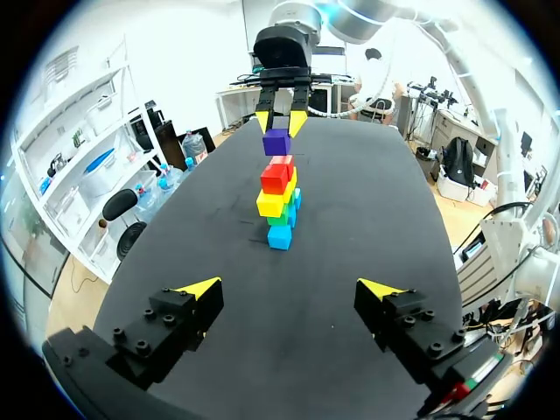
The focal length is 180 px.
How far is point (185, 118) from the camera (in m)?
2.002
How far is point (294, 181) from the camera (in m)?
0.300
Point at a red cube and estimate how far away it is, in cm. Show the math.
Pixel: (275, 179)
Edge pixels: (274, 164), (274, 194)
Apparent span = 194 - 164 = 30 px
Physical span ≈ 4.2 cm
Distance = focal length × physical span / apparent span = 180 × 4.2 / 30 = 25.2 cm
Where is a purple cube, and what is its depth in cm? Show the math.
Pixel: (276, 142)
Edge pixels: (262, 142), (290, 142)
Apparent span = 290 - 262 = 28 px
Physical span ≈ 3.6 cm
Distance = focal length × physical span / apparent span = 180 × 3.6 / 28 = 23.1 cm
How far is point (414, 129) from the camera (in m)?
2.043
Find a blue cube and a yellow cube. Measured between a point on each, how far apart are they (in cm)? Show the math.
Blue cube: at (278, 234), depth ≈ 28.4 cm
Yellow cube: at (269, 203), depth ≈ 25.2 cm
Offset across the image ≈ 4.7 cm
Depth offset = 28.4 - 25.2 = 3.2 cm
Total distance = √(offset across the image² + depth offset²) = √(4.7² + 3.2²) = 5.7 cm
